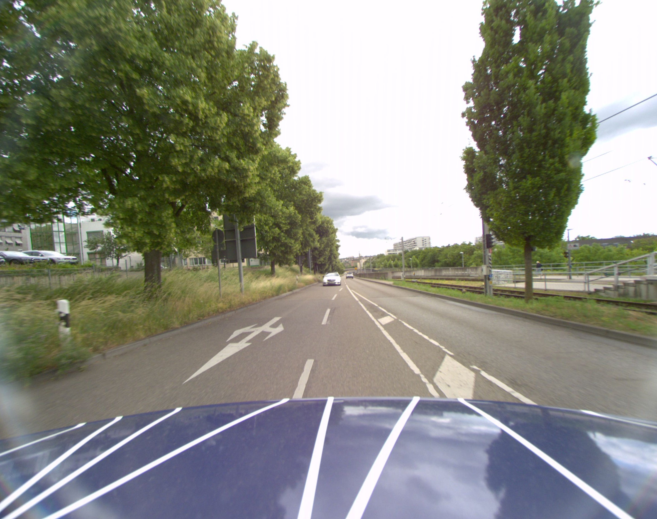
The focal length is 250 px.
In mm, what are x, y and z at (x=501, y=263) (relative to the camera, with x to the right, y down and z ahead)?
(26658, 723, 38795)

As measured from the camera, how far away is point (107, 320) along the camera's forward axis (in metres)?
6.15

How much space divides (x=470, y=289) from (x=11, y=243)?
88720mm

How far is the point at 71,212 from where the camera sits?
6.50m

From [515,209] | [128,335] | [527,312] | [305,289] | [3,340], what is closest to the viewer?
[3,340]

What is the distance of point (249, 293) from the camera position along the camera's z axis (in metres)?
13.7

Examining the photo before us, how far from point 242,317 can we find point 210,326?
1.49m

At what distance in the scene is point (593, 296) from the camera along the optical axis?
1185 cm

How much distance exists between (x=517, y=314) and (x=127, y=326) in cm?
1028

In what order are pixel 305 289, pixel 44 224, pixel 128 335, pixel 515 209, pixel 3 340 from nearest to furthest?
pixel 3 340 < pixel 128 335 < pixel 44 224 < pixel 515 209 < pixel 305 289

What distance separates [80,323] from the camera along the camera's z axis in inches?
192

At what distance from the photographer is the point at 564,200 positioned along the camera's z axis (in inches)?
311

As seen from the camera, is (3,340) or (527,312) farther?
(527,312)

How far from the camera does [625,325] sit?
17.8 ft

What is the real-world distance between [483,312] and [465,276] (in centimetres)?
2878

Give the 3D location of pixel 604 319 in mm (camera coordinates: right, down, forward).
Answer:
(6391, 1402, 5736)

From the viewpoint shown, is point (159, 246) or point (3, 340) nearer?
point (3, 340)

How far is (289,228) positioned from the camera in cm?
2103

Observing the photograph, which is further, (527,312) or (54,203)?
(527,312)

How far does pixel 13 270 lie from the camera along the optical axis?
17.0 meters

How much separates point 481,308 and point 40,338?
11164 mm

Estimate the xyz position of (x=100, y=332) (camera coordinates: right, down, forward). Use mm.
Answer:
(-4657, 1499, 5163)

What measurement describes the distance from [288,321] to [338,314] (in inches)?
75.0
